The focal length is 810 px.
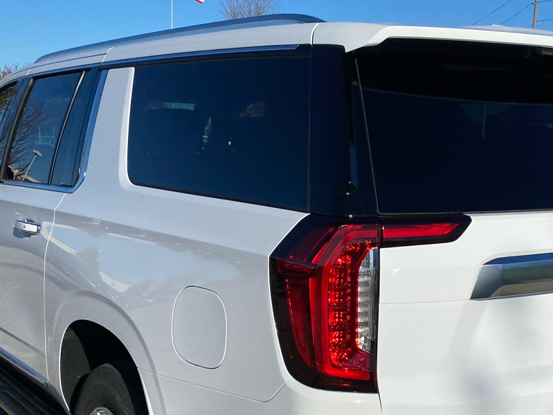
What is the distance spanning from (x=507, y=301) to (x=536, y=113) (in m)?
0.63

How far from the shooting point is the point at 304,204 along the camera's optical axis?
210cm

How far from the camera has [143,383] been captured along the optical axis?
8.22ft

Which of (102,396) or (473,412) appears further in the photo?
(102,396)

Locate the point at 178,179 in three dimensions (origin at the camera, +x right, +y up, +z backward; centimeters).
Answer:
(-31, 9, -266)

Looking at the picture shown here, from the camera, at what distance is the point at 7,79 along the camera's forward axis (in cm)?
449

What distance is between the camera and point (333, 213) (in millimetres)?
2009

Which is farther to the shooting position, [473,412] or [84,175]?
[84,175]

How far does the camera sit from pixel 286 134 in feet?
7.48

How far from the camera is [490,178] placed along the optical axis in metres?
2.19

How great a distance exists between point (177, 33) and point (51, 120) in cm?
90

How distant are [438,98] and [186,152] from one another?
2.87 ft

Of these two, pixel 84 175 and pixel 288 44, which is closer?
pixel 288 44

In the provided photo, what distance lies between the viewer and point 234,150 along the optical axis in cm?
246

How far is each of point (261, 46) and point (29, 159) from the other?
167cm

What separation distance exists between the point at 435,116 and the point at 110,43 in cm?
176

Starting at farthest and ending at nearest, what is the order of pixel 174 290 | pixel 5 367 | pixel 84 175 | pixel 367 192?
pixel 5 367 → pixel 84 175 → pixel 174 290 → pixel 367 192

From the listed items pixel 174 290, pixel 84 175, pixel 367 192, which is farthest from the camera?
pixel 84 175

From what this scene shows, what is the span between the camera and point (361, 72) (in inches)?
85.8

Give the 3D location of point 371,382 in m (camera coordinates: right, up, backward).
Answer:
(0.23, -0.43, -1.97)

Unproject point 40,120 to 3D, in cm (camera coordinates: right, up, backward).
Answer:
(-105, 38, -379)

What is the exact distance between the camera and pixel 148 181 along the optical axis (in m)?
2.80

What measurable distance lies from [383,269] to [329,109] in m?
0.46
